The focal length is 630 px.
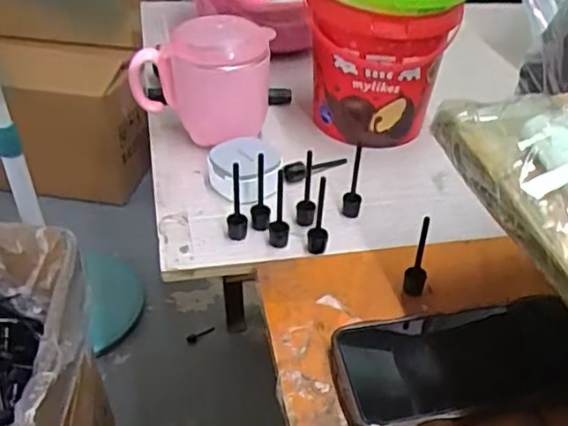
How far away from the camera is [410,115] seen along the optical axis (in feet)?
1.86

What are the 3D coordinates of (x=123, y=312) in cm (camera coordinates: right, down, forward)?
(-34.2, 21.6, 139.1)

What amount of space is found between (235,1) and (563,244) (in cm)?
47.1

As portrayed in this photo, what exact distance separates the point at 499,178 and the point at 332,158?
10.13 inches

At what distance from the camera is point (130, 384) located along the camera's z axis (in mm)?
1255

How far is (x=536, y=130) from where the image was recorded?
1.054ft

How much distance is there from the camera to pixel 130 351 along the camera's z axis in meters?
1.30

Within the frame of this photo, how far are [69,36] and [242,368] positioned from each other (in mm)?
945

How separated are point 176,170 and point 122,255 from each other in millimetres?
1074

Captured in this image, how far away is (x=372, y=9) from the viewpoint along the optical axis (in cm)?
49.5

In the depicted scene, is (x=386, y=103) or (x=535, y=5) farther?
(x=535, y=5)

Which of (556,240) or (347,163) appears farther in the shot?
(347,163)

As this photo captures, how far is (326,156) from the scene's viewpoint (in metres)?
0.56

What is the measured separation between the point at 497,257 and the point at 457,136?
14.5 cm

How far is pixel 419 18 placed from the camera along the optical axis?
50.1 centimetres

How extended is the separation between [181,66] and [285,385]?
0.28 metres

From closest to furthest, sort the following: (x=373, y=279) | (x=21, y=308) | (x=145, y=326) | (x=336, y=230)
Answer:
(x=373, y=279), (x=336, y=230), (x=21, y=308), (x=145, y=326)

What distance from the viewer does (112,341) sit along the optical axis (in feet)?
4.40

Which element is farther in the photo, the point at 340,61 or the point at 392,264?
the point at 340,61

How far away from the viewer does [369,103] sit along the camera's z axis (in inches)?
21.73

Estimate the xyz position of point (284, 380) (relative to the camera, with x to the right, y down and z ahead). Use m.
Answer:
(0.000, 0.100, 0.372)

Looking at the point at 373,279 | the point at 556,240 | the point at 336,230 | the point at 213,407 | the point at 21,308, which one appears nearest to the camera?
the point at 556,240

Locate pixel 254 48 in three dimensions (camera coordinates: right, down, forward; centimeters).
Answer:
(-2.2, -13.1, 52.6)
